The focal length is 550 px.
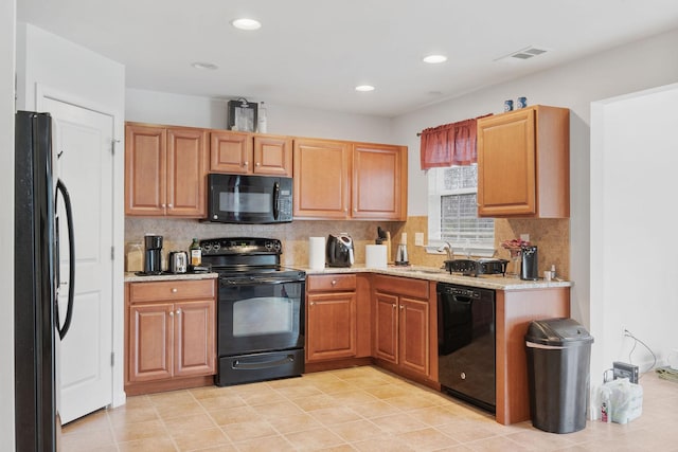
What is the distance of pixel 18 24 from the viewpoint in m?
3.18

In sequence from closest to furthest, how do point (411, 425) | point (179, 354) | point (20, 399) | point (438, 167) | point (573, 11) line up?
point (20, 399)
point (573, 11)
point (411, 425)
point (179, 354)
point (438, 167)

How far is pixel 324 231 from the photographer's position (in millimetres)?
5629

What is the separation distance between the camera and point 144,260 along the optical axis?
177 inches

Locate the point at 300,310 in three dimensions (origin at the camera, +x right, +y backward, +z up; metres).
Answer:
(-0.33, -4.77, -0.73)

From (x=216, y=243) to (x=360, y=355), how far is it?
1.66 metres

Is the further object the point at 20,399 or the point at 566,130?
the point at 566,130

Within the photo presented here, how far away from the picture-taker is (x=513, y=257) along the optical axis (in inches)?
164

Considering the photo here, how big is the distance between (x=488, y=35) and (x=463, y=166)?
5.60 feet

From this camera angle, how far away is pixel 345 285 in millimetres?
4992

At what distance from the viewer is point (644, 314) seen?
4840 millimetres

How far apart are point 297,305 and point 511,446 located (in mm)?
2147

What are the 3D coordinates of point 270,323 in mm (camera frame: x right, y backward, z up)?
(-576, -4652, -822)

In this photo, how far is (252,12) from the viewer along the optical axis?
3.08m

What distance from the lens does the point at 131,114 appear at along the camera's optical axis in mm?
4734

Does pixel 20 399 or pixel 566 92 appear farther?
pixel 566 92

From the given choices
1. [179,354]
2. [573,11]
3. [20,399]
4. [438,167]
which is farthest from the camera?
[438,167]

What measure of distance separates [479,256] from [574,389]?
153 cm

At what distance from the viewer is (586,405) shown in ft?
11.9

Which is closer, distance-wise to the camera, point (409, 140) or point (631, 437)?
point (631, 437)

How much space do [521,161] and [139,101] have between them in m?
3.22

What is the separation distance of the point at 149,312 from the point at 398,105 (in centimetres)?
298

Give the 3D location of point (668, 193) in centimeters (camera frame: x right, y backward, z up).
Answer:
(294, -491, 29)
